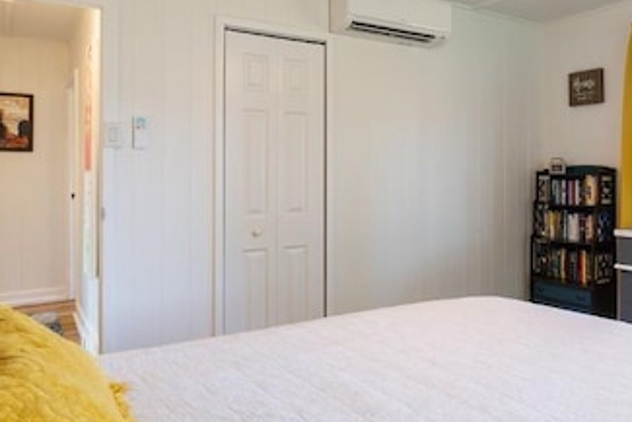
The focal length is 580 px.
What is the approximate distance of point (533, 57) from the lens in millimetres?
4380

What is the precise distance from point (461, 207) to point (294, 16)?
1784 mm

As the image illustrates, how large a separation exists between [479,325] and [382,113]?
7.34ft

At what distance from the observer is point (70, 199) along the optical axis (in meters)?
5.80

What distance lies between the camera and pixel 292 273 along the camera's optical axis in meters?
3.68

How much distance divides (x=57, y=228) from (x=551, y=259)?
14.9ft

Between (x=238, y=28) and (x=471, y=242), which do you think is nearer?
(x=238, y=28)

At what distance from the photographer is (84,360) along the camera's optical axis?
1142mm

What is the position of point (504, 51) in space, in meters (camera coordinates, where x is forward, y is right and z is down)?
(4.25, 1.47, -1.25)

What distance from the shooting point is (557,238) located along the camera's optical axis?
398 centimetres

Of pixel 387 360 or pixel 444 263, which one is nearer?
pixel 387 360

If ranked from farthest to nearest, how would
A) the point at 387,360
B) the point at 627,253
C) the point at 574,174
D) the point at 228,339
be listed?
the point at 574,174
the point at 627,253
the point at 228,339
the point at 387,360

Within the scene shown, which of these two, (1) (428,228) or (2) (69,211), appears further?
(2) (69,211)

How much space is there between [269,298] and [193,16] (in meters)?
1.67

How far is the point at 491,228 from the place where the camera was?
4287 mm

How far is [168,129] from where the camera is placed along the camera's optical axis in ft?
10.9

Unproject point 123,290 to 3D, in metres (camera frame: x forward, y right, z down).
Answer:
(3.26, -0.94, 0.40)

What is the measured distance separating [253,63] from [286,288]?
1.37 metres

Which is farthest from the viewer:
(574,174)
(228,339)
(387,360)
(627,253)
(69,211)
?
(69,211)

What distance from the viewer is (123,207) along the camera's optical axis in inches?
128

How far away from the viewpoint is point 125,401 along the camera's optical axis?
51.9 inches

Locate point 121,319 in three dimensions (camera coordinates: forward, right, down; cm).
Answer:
(325, -94, 54)

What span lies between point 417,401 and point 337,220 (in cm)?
250
